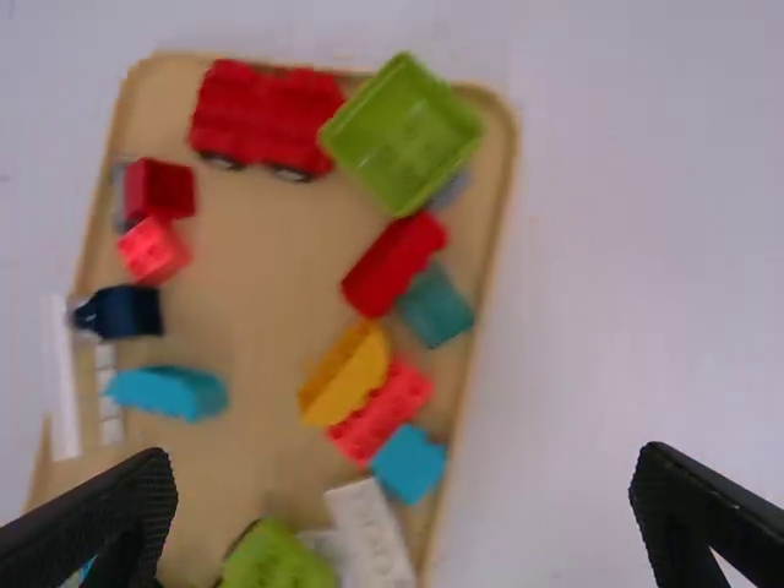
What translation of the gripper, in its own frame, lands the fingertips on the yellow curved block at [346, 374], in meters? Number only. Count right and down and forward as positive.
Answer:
(-0.030, 0.074, 0.138)
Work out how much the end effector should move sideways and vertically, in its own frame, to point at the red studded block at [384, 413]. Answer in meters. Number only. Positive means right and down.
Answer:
(-0.011, 0.102)
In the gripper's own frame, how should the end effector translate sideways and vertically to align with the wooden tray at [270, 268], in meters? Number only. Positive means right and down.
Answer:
(-0.083, 0.042)
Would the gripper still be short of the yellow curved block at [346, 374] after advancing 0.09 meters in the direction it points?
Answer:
Yes
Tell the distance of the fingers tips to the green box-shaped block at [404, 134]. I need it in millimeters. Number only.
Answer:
199
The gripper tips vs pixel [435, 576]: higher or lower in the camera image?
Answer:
Higher
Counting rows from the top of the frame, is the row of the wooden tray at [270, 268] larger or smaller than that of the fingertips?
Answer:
Smaller
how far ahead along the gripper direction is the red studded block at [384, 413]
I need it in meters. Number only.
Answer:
0.141
